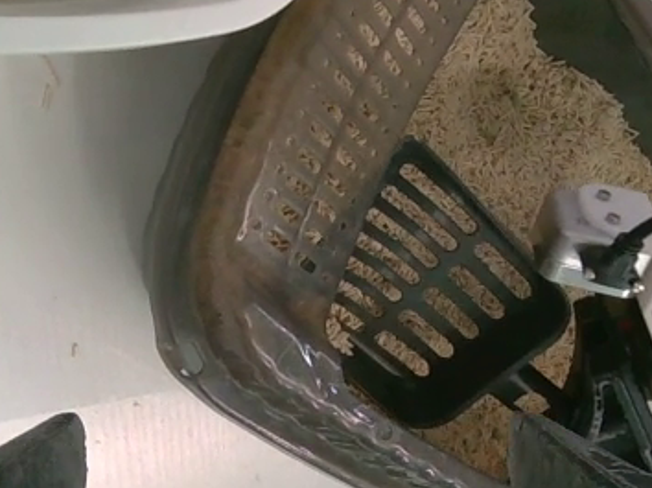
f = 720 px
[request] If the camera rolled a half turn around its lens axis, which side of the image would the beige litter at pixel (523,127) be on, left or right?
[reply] left
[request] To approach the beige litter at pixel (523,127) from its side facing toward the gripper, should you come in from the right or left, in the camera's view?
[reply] left
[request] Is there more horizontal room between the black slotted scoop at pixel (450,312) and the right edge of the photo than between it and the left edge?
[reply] no
